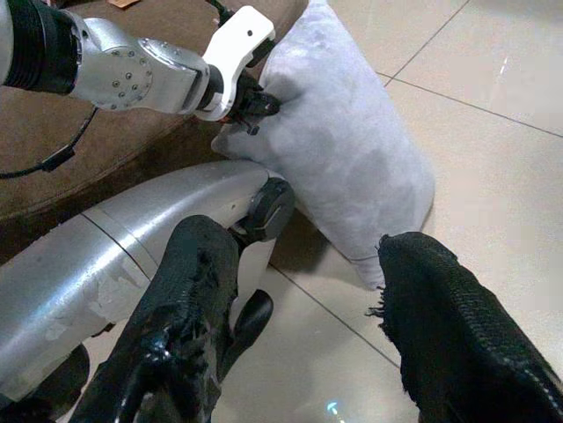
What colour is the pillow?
The pillow is light grey.
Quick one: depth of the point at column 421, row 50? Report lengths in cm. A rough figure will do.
It's 91 centimeters away.
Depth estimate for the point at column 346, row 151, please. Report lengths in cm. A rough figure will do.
48 centimeters.
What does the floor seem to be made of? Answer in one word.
Tile
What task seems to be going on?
A robot seems to be picking up or moving a pillow beside a brown sofa.
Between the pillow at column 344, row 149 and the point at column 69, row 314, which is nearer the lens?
the point at column 69, row 314
